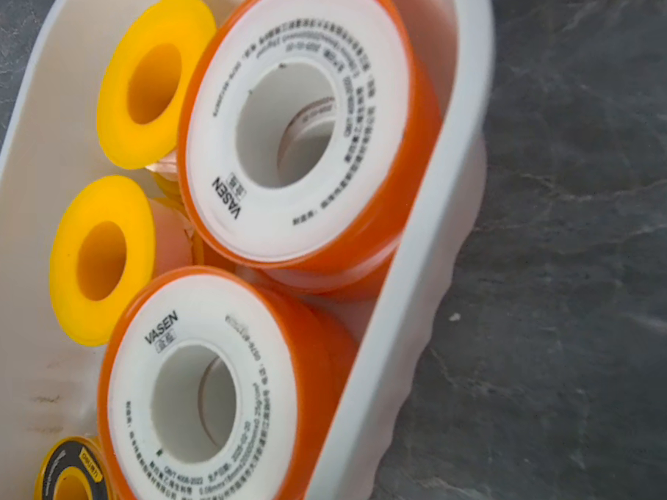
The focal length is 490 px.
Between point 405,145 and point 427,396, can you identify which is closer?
point 405,145

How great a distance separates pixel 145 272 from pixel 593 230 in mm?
131

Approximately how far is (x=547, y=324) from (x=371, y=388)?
0.073 metres

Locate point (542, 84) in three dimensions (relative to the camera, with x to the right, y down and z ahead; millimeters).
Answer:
(59, -43, 163)

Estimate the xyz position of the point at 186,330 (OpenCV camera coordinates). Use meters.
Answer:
(-0.042, 0.021, 0.133)

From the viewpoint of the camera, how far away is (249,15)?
14.4 cm

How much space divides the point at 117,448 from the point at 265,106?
0.104 m

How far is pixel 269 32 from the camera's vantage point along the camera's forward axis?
140mm

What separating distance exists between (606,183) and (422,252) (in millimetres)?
79

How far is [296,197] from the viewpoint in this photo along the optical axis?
0.130 metres

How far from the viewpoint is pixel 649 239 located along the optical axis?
0.465 ft

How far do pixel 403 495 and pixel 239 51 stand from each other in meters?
0.131

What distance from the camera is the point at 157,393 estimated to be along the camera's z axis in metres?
0.135

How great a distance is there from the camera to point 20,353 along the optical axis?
186mm

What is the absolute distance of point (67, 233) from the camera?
17.7cm

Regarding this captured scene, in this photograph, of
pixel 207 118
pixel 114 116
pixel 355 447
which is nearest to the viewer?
pixel 355 447

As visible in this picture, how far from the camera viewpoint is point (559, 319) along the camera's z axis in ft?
0.476

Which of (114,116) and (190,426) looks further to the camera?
(114,116)

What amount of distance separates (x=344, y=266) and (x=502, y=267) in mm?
52

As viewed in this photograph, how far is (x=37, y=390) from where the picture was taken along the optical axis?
0.194m

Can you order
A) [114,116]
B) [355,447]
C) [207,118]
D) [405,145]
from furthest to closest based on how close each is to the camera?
[114,116]
[207,118]
[405,145]
[355,447]

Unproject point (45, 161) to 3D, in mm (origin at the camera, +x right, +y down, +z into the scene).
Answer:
(-112, -32, 182)

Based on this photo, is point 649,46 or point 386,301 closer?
point 386,301
